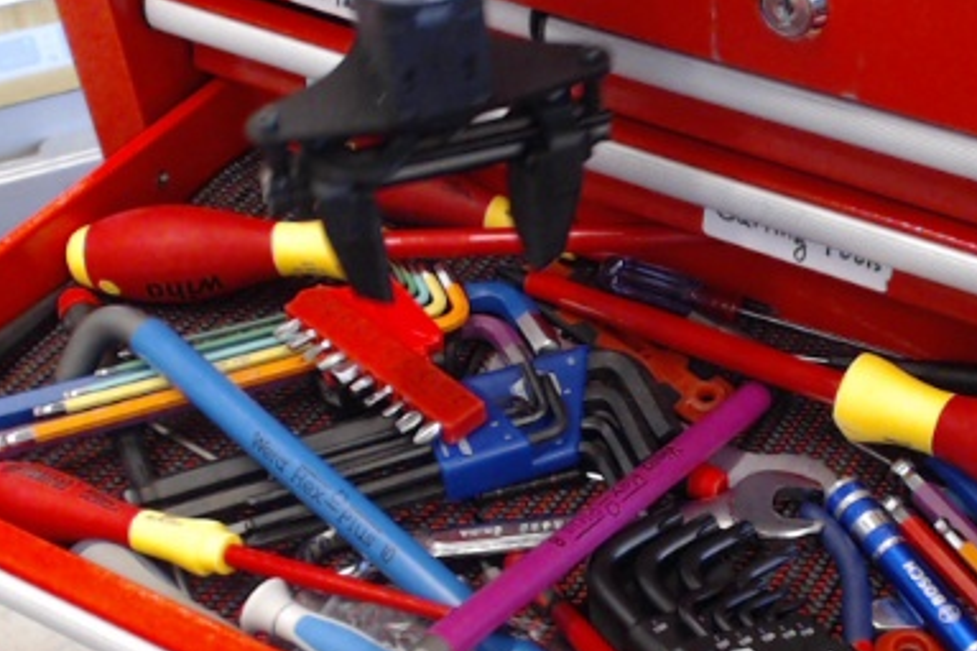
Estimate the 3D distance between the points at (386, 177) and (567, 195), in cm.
5.3
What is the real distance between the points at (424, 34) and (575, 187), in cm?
7.2
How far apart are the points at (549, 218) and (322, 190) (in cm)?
7.0
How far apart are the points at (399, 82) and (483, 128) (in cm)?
4.2
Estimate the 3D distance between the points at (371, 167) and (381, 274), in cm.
3.4
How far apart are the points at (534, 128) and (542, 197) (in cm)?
2.0
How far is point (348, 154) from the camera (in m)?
0.434
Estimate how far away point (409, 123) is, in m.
0.417
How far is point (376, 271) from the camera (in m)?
0.451
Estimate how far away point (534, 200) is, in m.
0.460
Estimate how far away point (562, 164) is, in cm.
44.5
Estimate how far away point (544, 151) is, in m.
0.439
